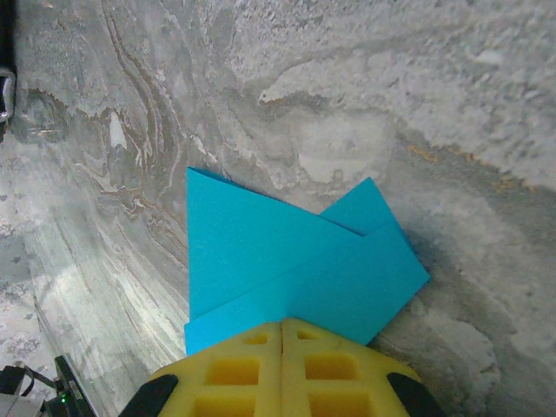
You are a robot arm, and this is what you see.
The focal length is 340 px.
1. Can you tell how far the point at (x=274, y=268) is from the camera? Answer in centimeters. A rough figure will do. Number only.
9
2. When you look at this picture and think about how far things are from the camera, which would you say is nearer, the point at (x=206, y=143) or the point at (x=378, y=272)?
point at (x=378, y=272)
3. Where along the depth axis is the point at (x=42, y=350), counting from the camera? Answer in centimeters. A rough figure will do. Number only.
65
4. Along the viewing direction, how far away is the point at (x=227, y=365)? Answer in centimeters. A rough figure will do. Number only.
7
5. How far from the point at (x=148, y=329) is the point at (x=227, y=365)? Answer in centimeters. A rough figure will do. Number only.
14
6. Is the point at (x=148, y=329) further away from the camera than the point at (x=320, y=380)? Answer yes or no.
yes
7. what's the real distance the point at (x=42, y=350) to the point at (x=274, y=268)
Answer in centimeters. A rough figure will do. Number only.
77
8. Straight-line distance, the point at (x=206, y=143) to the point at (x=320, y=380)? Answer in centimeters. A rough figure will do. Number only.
8
